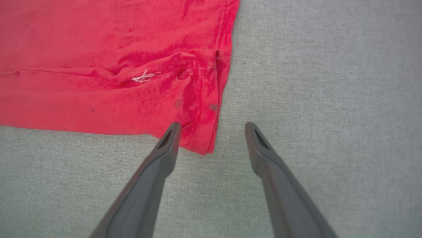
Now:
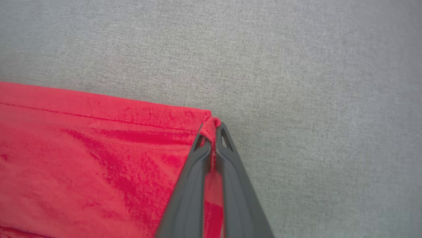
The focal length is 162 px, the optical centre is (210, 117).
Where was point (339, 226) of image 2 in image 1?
[362, 131]
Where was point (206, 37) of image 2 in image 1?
out of view
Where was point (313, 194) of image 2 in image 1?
[334, 104]
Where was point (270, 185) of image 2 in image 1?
[293, 99]
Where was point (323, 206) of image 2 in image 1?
[344, 113]
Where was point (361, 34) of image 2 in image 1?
out of view
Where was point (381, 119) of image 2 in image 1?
[382, 36]
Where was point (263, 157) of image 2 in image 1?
[283, 75]
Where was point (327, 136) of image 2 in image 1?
[338, 52]
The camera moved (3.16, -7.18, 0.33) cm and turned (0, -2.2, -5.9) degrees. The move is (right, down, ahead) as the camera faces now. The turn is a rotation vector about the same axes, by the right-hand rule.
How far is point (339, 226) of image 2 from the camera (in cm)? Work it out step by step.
In image 1: (362, 131)
Lens distortion: too large to triangulate
Depth by eye: about 14.3 cm
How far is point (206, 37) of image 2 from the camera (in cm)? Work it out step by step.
In image 1: out of view, so can't triangulate
Depth by eye: about 17.9 cm
